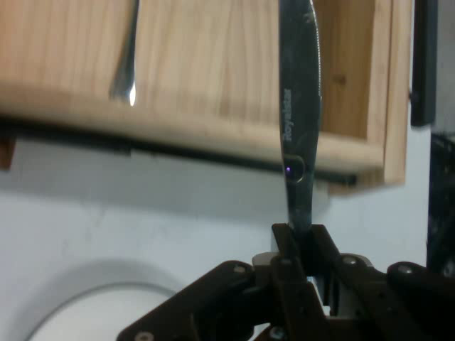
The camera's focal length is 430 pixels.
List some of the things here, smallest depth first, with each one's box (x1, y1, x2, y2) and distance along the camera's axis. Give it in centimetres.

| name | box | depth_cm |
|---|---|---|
| white plate | [30, 284, 169, 341] | 35.4 |
| metal spoon | [109, 0, 139, 106] | 39.8 |
| wooden drawer | [0, 0, 412, 188] | 41.5 |

